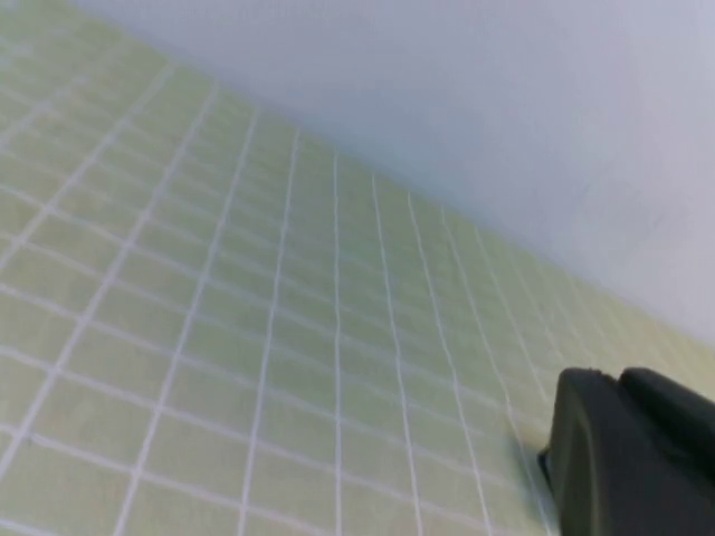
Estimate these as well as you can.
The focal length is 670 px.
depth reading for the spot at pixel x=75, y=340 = 345 millimeters
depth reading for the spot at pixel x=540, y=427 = 499 millimeters
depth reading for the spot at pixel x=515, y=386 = 531 millimeters
